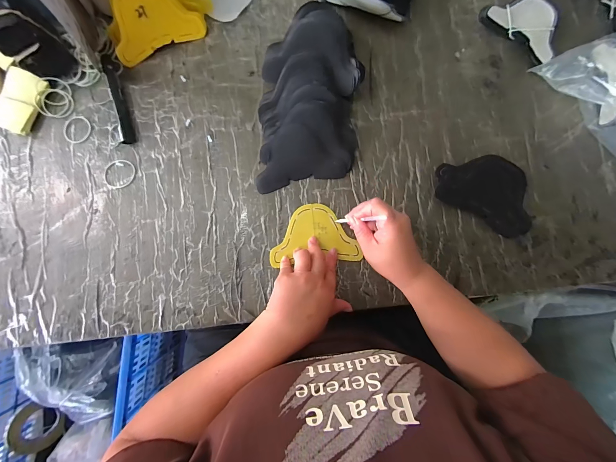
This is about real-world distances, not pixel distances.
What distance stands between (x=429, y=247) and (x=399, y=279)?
0.11 metres

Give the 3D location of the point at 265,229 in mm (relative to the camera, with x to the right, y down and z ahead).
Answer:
(-66, -3, 433)

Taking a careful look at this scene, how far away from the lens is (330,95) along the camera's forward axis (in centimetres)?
41.8

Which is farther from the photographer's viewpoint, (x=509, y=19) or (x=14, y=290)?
(x=509, y=19)

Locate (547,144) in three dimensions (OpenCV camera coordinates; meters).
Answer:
(0.388, -0.141, 0.455)

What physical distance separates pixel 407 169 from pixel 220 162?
11.77 inches

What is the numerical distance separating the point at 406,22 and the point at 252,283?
0.50 meters

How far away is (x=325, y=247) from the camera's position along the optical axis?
430 millimetres

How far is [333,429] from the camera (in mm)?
244

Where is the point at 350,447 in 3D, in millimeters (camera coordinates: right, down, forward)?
(35, 177, 229)

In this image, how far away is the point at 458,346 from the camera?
0.35 meters

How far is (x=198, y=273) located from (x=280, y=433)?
25.1 cm

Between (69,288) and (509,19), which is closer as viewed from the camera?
(69,288)

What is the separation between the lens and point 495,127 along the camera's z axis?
457mm

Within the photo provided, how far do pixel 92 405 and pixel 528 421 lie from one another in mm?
841

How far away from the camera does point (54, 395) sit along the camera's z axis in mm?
649

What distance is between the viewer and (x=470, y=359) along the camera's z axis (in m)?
0.34

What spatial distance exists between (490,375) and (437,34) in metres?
0.52

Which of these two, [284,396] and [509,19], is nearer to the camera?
[284,396]

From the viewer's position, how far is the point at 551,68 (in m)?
0.44

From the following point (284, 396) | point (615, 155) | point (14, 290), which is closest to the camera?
point (284, 396)

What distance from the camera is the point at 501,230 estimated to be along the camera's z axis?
1.418 feet

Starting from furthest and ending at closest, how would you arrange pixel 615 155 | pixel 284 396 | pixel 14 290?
pixel 615 155 → pixel 14 290 → pixel 284 396
